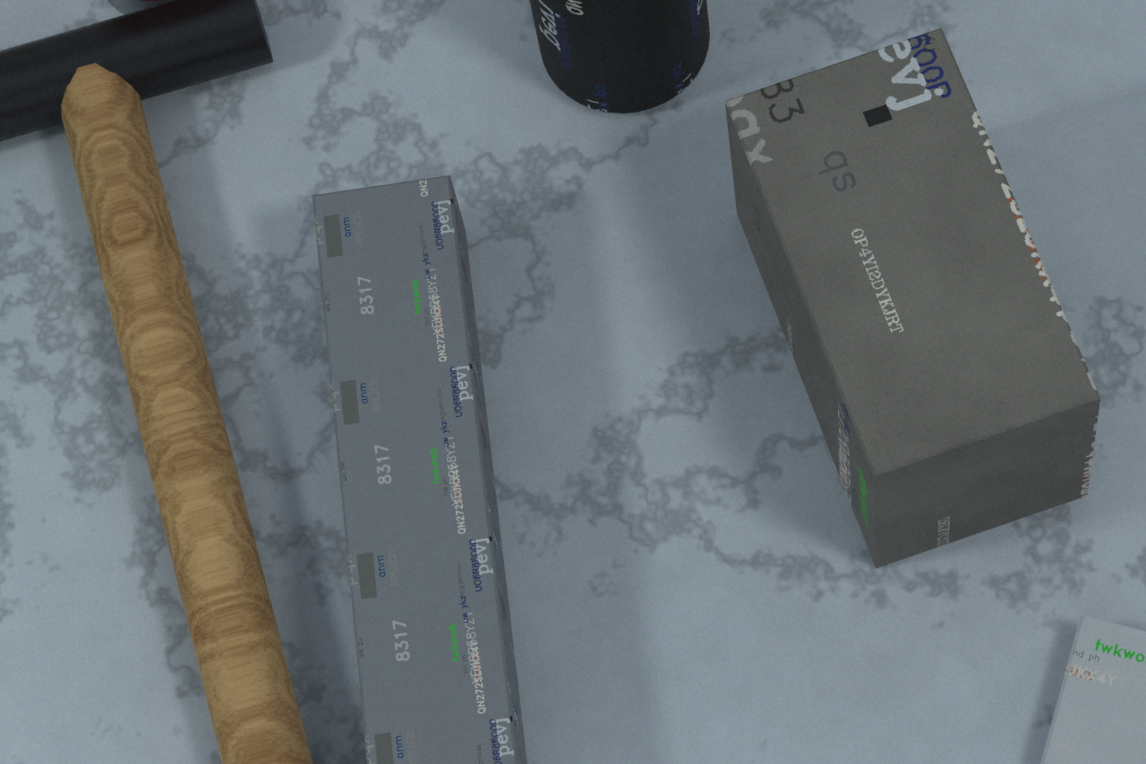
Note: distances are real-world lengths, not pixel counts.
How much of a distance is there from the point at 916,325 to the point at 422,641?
0.537ft

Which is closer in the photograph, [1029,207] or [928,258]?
[928,258]

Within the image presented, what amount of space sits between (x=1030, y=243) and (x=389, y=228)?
7.48 inches

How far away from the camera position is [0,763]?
3.327 ft

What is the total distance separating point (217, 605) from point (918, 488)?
0.20 metres

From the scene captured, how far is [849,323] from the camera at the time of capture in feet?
3.15

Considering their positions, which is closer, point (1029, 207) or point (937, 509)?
point (937, 509)

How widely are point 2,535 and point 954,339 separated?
0.29 meters

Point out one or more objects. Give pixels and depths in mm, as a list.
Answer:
- box (911,298): 961 mm

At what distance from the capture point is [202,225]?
1075mm

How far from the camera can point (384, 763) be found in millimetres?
961

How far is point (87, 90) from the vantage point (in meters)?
1.07

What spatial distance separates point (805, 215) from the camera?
0.97 meters

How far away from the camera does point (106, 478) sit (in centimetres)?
104.6

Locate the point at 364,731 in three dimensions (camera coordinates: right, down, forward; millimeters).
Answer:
(-58, 97, 965)

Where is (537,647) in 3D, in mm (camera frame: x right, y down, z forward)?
(-10, 77, 1013)

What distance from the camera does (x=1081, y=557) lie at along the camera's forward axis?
1009mm
